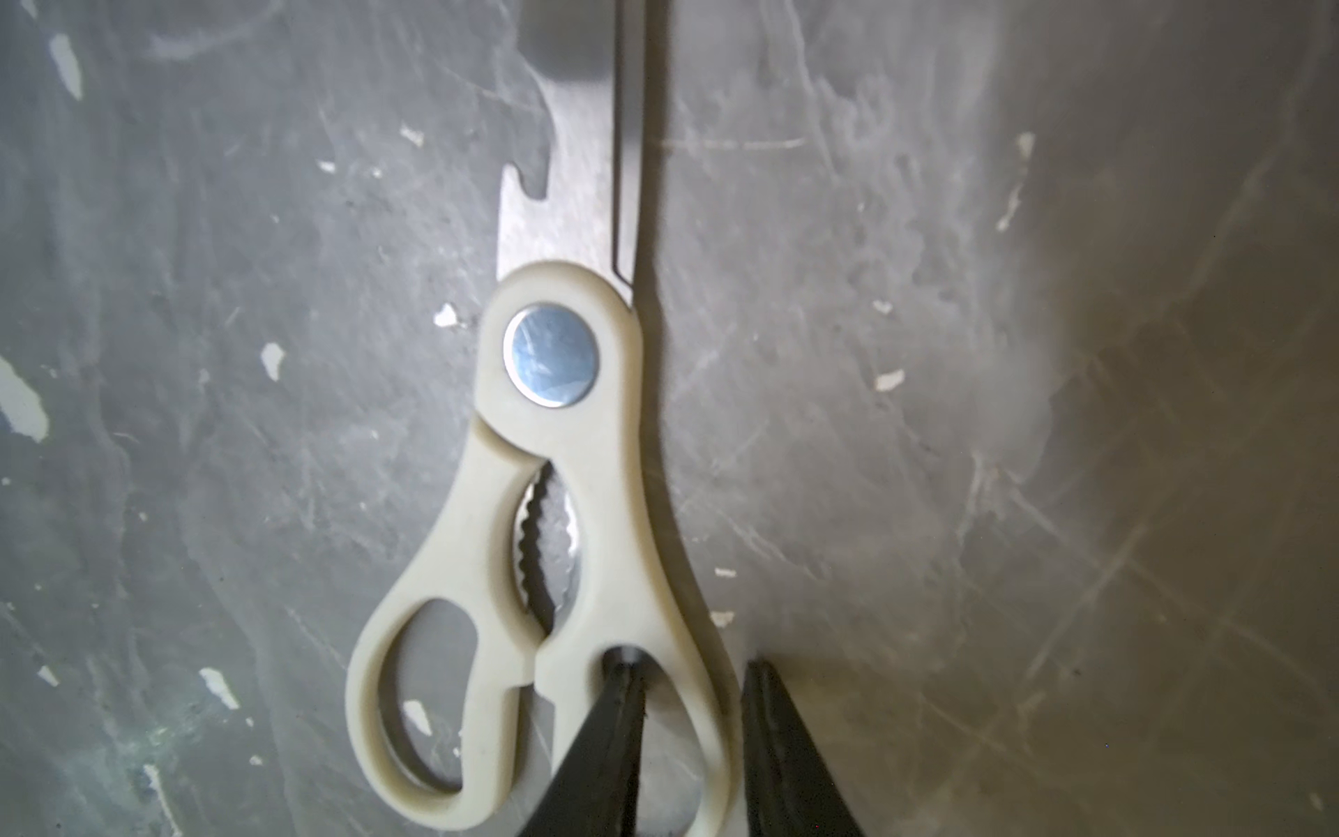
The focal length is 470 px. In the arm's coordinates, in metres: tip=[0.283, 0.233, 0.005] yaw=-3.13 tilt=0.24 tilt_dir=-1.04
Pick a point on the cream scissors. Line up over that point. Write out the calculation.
Cream scissors: at (559, 500)
Going straight down, the gripper lands at: (686, 689)
Error right in the image ≈ -0.026 m
Error up in the image ≈ 0.036 m
Image right, in the arm's axes = (cos(yaw), sin(yaw)) = (cos(-3.13), sin(-3.13)) = (-1.000, -0.012)
Image up, in the arm's axes = (-sin(yaw), cos(yaw)) = (0.012, -1.000)
Move = error right × image right + error up × image up = -0.026 × (-1.000, -0.012) + 0.036 × (0.012, -1.000) = (0.026, -0.036) m
Goal = tip + move = (0.283, 0.233) + (0.026, -0.036) = (0.309, 0.197) m
Length of the move = √(0.026² + (-0.036)²) = 0.044 m
Lined up already (within 0.02 m)? 0.044 ≥ 0.02, so no
